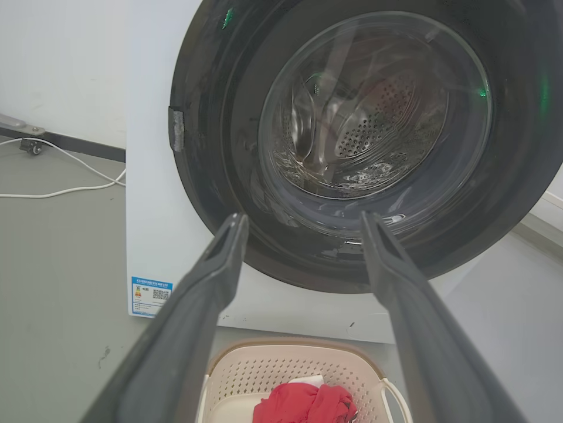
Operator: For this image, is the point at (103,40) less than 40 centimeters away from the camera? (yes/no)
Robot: No
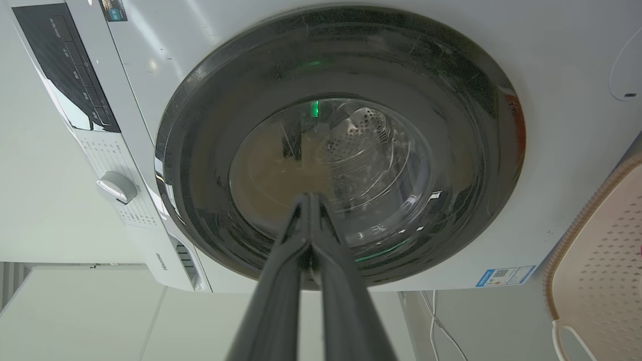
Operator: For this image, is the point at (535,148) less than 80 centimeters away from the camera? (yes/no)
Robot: Yes
